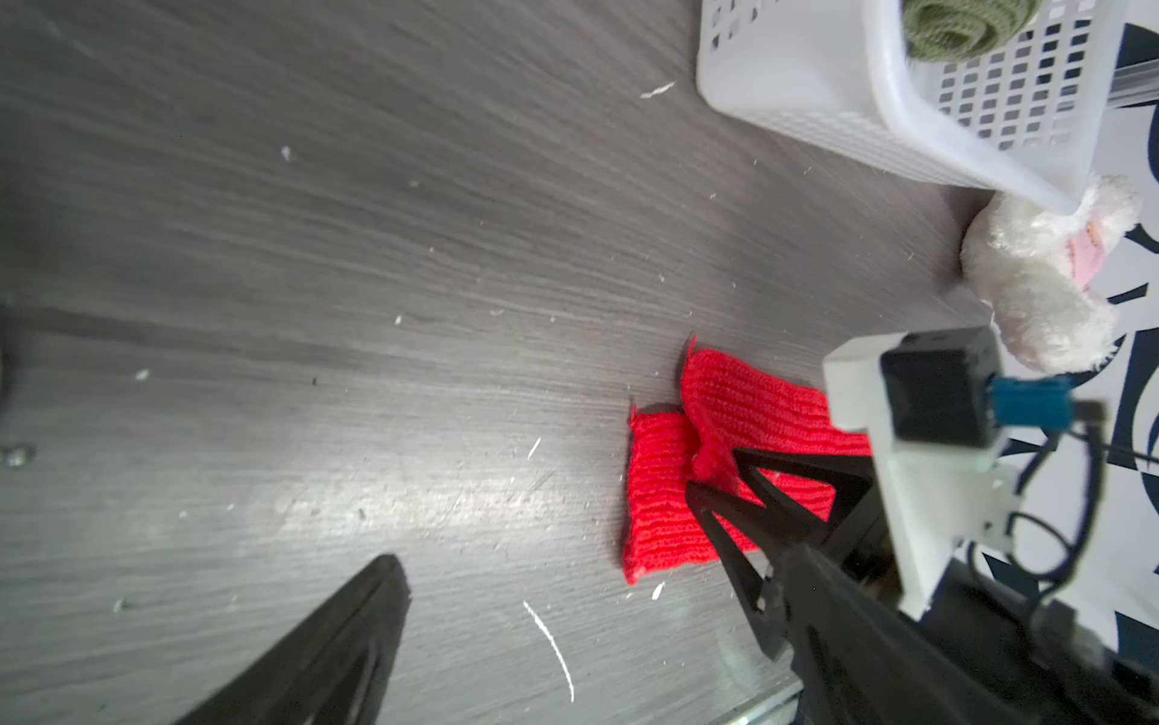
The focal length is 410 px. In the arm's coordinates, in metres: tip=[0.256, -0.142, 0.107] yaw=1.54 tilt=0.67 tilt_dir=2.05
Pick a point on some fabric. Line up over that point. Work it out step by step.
Fabric: at (951, 28)
Going straight down, the gripper lands at: (460, 450)
Offset right in the image ~ 0.331 m
Offset up in the image ~ 0.223 m
Image right, in the arm's axes = (cos(yaw), sin(yaw)) = (cos(1.54), sin(1.54)) = (0.031, 1.000)
Image up, in the arm's axes = (-sin(yaw), cos(yaw)) = (-1.000, 0.031)
Move = offset right * image right + offset up * image up = 0.331 * (0.031, 1.000) + 0.223 * (-1.000, 0.031) = (-0.213, 0.338) m
Goal = tip + move = (0.256, -0.142) + (-0.213, 0.338) = (0.043, 0.196) m
Length of the move = sqrt((-0.213)**2 + 0.338**2) = 0.400 m
Already lined up (within 0.02 m)? 0.400 >= 0.02, so no
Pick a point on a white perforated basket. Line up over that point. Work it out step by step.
White perforated basket: at (803, 66)
Going straight down, the gripper lands at: (460, 450)
Offset right in the image ~ 0.116 m
Offset up in the image ~ 0.141 m
Image right, in the arm's axes = (cos(yaw), sin(yaw)) = (cos(1.54), sin(1.54)) = (0.031, 1.000)
Image up, in the arm's axes = (-sin(yaw), cos(yaw)) = (-1.000, 0.031)
Move = offset right * image right + offset up * image up = 0.116 * (0.031, 1.000) + 0.141 * (-1.000, 0.031) = (-0.137, 0.120) m
Goal = tip + move = (0.256, -0.142) + (-0.137, 0.120) = (0.119, -0.022) m
Length of the move = sqrt((-0.137)**2 + 0.120**2) = 0.182 m
Already lined up (within 0.02 m)? 0.182 >= 0.02, so no
